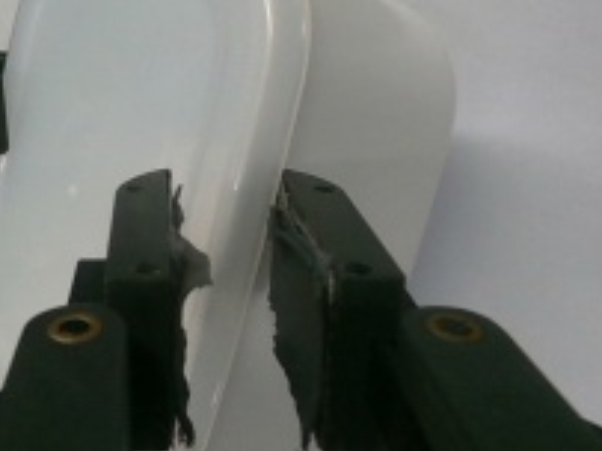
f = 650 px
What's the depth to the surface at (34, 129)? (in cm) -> About 16.5 centimeters
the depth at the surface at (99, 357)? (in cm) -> About 6.2 centimeters
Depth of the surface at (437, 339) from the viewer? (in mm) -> About 73 millimeters
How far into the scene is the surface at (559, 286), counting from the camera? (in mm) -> About 158 millimeters
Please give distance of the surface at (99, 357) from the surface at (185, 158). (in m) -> About 0.063 meters
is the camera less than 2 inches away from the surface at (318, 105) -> No
